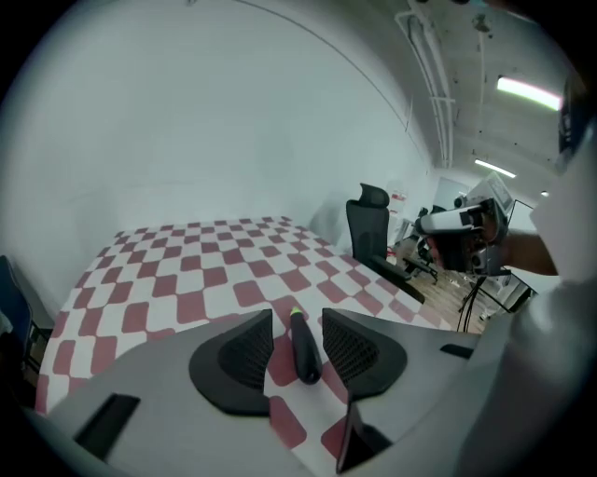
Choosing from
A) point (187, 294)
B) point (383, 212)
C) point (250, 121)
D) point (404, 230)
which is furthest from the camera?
point (404, 230)

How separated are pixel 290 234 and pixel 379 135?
4.789ft

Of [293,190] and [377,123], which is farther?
[377,123]

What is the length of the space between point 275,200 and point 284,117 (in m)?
0.50

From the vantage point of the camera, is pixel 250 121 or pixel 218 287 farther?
pixel 250 121

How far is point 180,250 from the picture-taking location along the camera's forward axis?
1.364 ft

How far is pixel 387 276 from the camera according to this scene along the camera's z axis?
598 mm

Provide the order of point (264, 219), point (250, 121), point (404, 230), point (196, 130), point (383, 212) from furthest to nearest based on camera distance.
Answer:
point (404, 230)
point (383, 212)
point (264, 219)
point (250, 121)
point (196, 130)

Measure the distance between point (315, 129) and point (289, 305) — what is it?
1.01m

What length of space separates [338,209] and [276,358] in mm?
1231

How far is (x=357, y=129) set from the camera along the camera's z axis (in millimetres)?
978

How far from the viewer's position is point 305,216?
1.07 m

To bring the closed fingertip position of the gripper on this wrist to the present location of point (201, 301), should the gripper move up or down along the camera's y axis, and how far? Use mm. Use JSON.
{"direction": "down", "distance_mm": 90}

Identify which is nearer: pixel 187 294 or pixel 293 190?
pixel 187 294

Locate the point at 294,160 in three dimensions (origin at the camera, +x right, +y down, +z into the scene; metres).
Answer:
(-0.025, -0.493, 0.816)

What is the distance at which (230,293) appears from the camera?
0.31 metres

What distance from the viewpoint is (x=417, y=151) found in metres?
1.90

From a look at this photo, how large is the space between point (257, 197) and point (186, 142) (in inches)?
18.49

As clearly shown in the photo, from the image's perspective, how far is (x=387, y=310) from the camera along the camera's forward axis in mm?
327

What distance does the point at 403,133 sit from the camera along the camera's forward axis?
141.0 centimetres

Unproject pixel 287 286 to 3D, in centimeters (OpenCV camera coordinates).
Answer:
(-2.9, 13.0, 37.2)

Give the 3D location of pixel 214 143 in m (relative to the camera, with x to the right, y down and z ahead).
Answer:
(-0.401, -0.459, 0.534)

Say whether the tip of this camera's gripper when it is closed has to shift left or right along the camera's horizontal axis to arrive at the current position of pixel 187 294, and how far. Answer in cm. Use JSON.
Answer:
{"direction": "left", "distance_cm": 27.2}

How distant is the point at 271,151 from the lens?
2.344 feet

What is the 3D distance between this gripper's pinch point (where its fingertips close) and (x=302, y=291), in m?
0.27

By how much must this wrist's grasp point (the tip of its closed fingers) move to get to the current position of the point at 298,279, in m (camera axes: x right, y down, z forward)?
(-0.006, 0.067, 0.294)

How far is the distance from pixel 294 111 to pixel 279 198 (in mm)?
552
